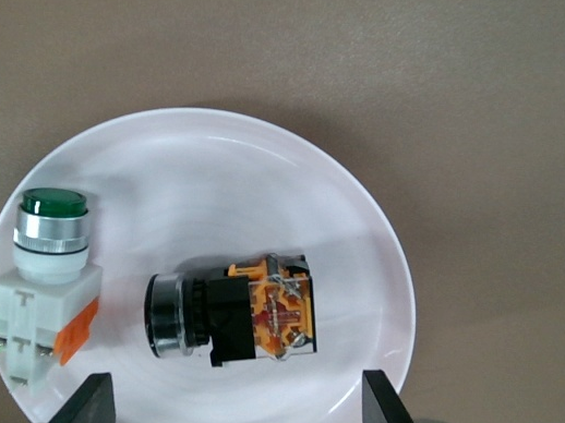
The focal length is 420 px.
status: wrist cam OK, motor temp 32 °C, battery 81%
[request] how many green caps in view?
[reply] one
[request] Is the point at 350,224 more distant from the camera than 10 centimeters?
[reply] yes
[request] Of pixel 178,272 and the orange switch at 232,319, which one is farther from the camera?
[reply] pixel 178,272
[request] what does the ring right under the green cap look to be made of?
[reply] silvery metal
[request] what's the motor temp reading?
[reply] 32 °C
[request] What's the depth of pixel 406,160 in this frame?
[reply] 18.0 centimeters
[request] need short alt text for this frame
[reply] Push-button switches on a plate
